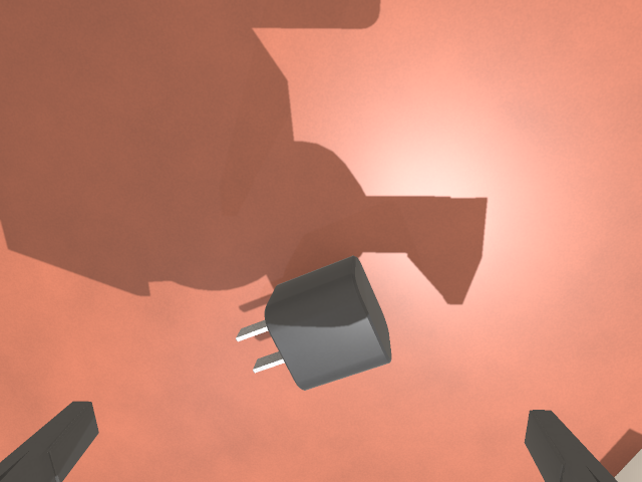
Query: Camera distance of the charger at (324, 325)? (Unit: meters) Number only.
Result: 0.120
Query: Camera distance of the surface at (389, 149)? (Unit: meters) Number only.
Result: 0.131
Query: Camera distance of the surface at (1, 249)? (Unit: meters) Number only.
Result: 0.155
Query: Camera distance of the surface at (420, 254)? (Unit: meters) Number only.
Result: 0.140
Query: Camera distance of the surface at (539, 97)? (Unit: meters) Number only.
Result: 0.123
Query: Camera distance of the surface at (476, 348)? (Unit: meters) Number only.
Result: 0.149
